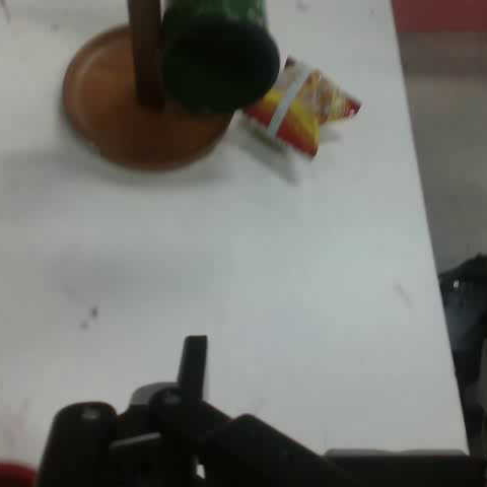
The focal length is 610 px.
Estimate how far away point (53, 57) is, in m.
0.566
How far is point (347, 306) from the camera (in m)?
0.494
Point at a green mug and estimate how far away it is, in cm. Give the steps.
Pixel: (216, 60)
Endpoints: (136, 56), (279, 56)
Span in the image = 279 - 136 = 143 px
Real span ≈ 11.3 cm
Distance from the camera = focal length × real span / span in the image = 610 × 11.3 / 143 = 48.2 cm
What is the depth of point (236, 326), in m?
0.479
